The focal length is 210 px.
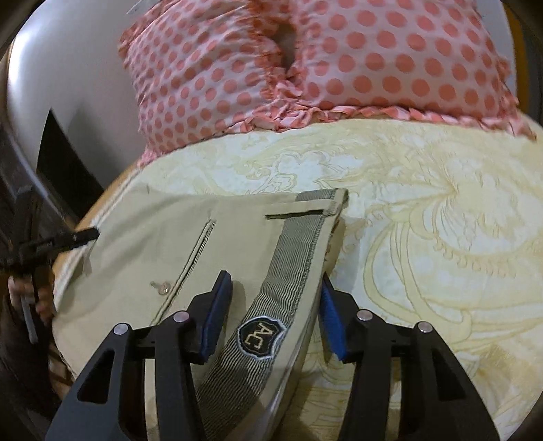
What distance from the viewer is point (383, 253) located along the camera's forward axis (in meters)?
0.12

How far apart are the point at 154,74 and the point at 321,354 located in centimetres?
59.6

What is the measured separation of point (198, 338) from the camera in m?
0.07

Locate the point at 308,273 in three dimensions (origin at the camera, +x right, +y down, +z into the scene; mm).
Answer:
(22, 30, 119)

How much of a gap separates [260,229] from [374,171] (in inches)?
4.52

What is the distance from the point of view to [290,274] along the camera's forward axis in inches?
4.85

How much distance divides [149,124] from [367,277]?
1.908 ft

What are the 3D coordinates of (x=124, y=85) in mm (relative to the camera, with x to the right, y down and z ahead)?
(-523, -483, 507)

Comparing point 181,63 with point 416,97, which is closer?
point 416,97

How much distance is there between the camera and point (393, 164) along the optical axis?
174 millimetres

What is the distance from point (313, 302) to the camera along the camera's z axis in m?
0.10

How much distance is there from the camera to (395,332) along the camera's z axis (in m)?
0.07

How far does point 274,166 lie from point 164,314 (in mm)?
189

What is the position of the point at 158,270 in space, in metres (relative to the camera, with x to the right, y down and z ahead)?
(-0.100, 0.045, 0.167)

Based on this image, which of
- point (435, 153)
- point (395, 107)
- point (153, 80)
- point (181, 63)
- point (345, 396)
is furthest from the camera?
point (153, 80)

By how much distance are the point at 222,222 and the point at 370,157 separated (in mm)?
157

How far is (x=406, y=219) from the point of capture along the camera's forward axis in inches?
5.08

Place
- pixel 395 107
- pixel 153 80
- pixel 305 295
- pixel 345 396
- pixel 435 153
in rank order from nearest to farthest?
1. pixel 345 396
2. pixel 305 295
3. pixel 435 153
4. pixel 395 107
5. pixel 153 80

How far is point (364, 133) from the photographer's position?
231mm

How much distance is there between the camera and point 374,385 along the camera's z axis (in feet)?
0.14

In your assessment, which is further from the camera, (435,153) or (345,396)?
(435,153)

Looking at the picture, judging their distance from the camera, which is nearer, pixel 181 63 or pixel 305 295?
pixel 305 295

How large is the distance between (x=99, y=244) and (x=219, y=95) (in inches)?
13.22
